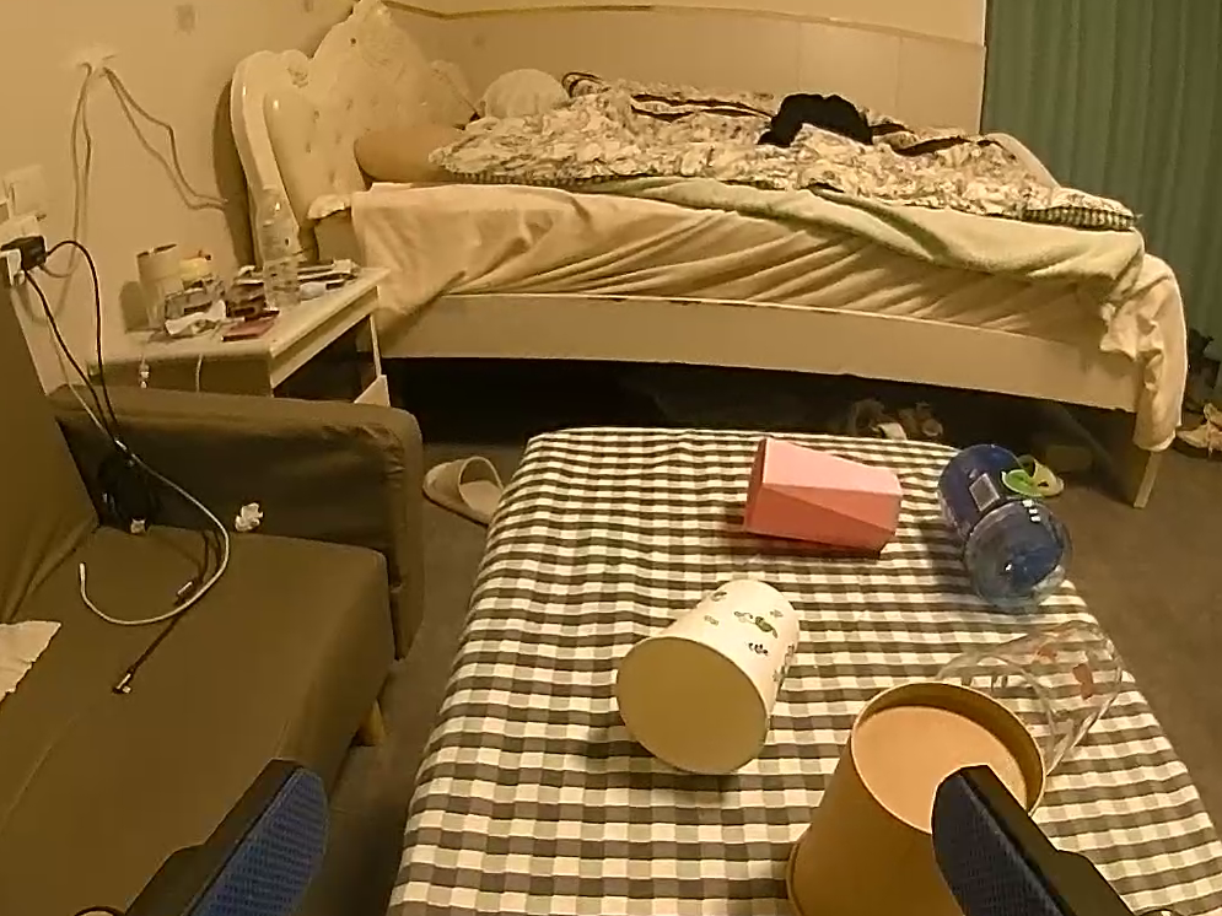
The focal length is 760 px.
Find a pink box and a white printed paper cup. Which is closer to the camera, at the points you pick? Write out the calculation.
Pink box: pixel (821, 510), depth ~ 46.2 cm
White printed paper cup: pixel (710, 685), depth ~ 31.1 cm
Compare the depths: 31.1 < 46.2
Answer: white printed paper cup
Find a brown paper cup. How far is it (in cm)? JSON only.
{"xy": [883, 853], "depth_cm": 22.6}
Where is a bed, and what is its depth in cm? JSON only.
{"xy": [753, 243], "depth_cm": 137.2}
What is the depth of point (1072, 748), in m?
0.339
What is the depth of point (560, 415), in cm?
179.0
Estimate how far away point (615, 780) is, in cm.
33.2
